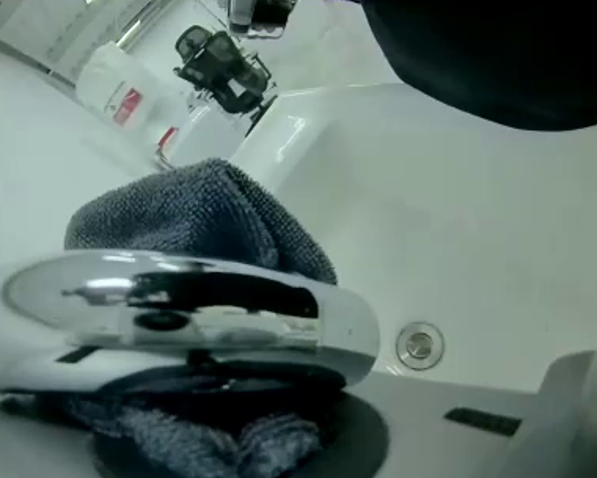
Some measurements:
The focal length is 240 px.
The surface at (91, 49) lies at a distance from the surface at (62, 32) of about 1.07 meters.
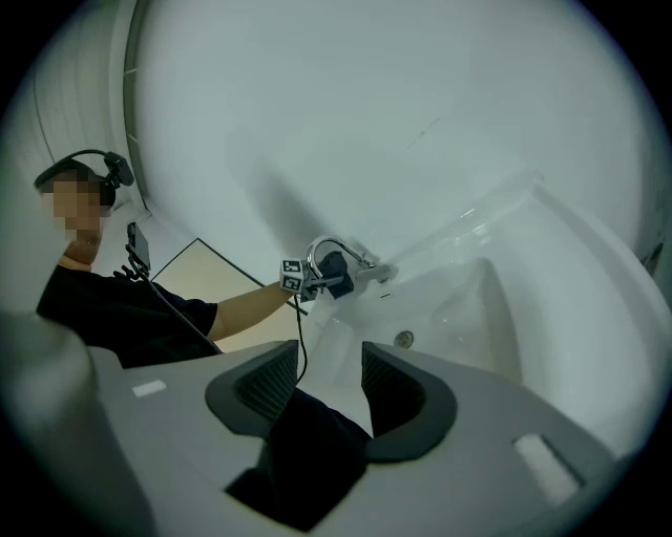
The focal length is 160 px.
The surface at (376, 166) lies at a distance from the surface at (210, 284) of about 1.25 meters.
